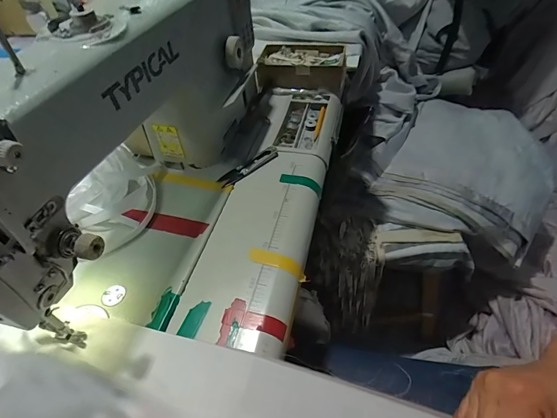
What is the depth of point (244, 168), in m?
0.49
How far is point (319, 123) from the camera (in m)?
0.57
